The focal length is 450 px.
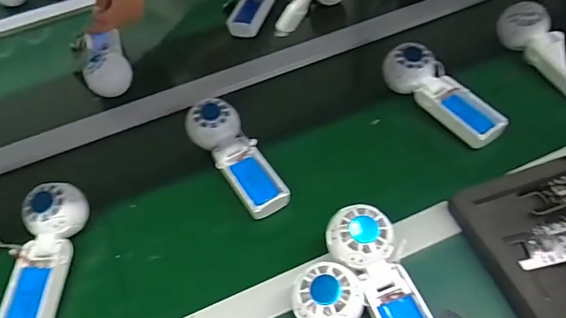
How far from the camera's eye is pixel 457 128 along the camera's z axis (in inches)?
21.84

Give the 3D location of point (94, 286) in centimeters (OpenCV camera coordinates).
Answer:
(-20.7, 14.0, 47.8)

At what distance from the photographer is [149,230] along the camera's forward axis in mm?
514

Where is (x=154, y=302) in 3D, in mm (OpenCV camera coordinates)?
(-139, 156, 470)

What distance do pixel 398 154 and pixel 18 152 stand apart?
1.665 feet

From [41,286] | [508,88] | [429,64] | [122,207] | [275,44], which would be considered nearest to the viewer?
[41,286]

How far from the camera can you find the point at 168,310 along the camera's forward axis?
0.47 m

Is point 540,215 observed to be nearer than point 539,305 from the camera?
No

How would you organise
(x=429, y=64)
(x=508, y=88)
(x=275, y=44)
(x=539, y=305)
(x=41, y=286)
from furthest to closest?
(x=275, y=44), (x=508, y=88), (x=429, y=64), (x=41, y=286), (x=539, y=305)

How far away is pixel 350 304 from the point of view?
38.4 centimetres

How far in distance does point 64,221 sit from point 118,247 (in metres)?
0.06

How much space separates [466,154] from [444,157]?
0.100 feet

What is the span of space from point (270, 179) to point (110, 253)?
20.0cm

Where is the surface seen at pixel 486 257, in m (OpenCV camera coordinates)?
(0.202, 0.100, 0.446)

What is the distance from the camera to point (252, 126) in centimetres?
78.9

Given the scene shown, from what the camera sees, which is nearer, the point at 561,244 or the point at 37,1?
the point at 561,244

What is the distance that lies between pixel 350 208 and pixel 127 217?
270 millimetres

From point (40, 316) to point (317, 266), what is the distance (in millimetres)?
279

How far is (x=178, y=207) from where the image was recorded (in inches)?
21.05

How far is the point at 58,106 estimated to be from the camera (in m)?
0.75

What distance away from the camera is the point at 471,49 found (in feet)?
2.47

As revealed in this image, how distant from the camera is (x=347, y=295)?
385 millimetres

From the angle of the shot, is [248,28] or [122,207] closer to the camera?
[122,207]
